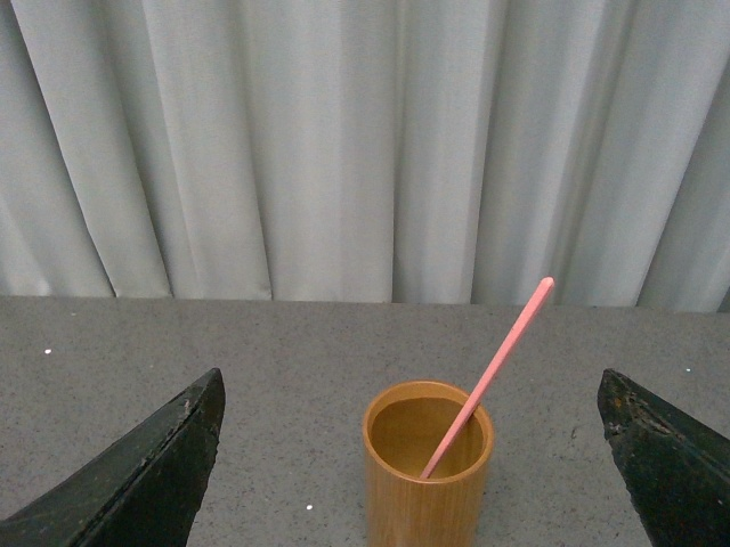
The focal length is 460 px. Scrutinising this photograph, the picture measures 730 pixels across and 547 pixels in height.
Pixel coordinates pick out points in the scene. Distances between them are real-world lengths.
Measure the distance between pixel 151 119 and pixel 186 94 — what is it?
0.256 feet

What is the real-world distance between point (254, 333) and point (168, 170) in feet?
0.752

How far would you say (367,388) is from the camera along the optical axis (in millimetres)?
493

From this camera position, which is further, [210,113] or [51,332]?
[51,332]

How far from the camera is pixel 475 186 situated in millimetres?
551

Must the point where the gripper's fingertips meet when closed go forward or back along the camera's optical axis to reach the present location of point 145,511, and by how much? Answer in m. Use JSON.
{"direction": "back", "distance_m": 0.030}

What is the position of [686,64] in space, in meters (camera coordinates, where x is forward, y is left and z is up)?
(0.494, -0.352, 0.236)

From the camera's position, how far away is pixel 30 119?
515 millimetres

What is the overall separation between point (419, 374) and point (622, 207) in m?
0.354

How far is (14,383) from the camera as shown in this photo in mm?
498

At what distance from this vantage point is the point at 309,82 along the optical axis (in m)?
0.504

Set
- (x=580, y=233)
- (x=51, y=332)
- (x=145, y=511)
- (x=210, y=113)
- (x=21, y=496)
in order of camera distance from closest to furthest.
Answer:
(x=145, y=511) < (x=21, y=496) < (x=210, y=113) < (x=51, y=332) < (x=580, y=233)

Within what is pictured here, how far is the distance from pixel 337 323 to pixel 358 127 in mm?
245

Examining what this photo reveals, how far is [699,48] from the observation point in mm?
482

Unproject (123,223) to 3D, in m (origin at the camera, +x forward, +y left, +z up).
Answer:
(0.571, 0.306, 0.070)

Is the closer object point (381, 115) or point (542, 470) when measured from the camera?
point (542, 470)

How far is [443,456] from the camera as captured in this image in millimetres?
305

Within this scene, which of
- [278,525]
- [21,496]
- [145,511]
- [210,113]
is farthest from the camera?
[210,113]

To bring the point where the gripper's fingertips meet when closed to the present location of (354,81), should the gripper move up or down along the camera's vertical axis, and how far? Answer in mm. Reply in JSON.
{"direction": "up", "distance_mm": 236}

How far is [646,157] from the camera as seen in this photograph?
1.818ft

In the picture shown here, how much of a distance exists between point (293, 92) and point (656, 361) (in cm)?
52.7

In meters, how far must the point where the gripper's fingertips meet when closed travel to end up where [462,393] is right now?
0.226

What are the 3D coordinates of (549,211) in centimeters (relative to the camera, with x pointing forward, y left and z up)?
(58.1, -23.5, 8.7)

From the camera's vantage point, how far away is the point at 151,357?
1.754 ft

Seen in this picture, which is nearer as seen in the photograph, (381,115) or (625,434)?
(625,434)

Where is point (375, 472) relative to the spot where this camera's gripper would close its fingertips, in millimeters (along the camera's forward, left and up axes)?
(176, 2, -96)

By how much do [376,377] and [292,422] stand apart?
0.106m
